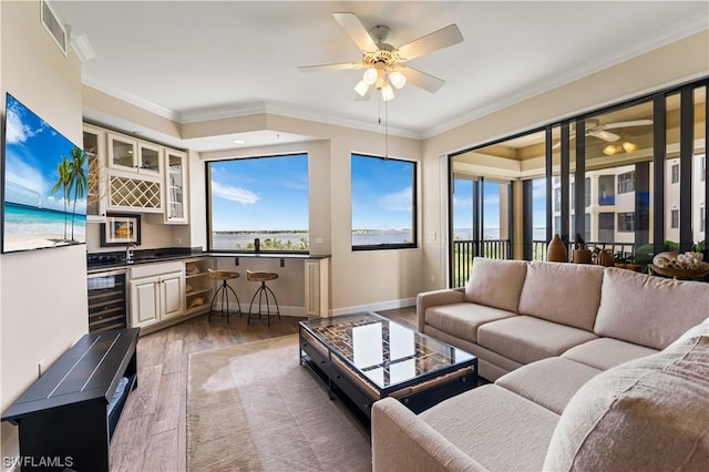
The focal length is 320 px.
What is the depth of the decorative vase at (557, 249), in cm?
320.6
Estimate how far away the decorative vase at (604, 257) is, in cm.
290.0
